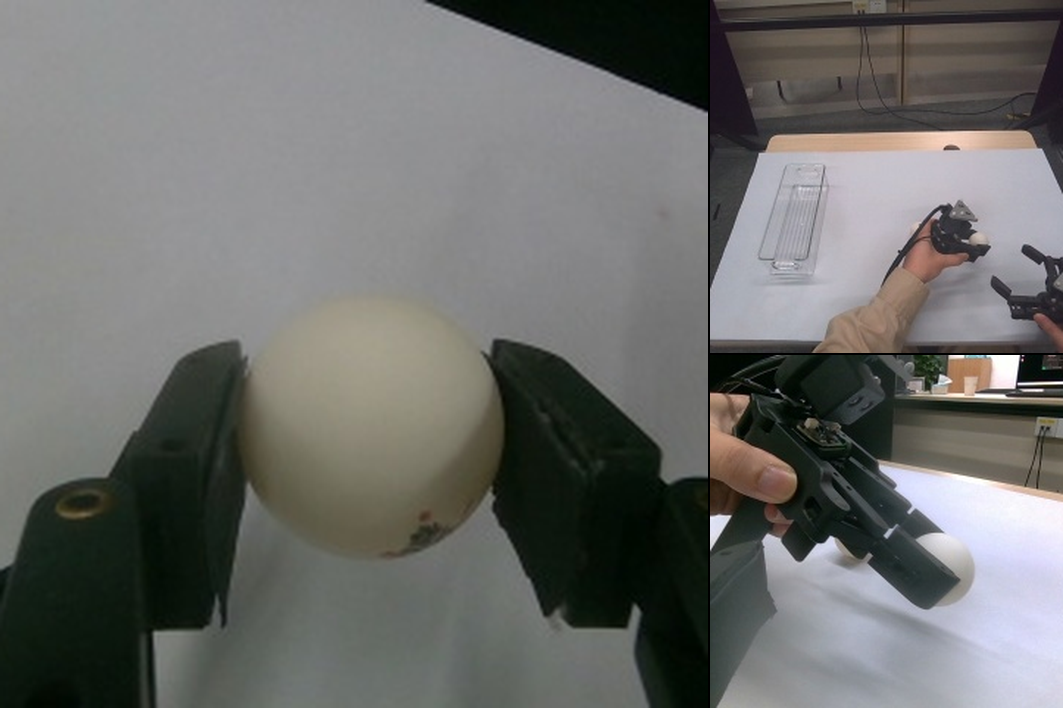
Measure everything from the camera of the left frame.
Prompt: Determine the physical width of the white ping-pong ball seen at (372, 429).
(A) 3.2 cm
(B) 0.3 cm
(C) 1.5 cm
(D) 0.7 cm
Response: A

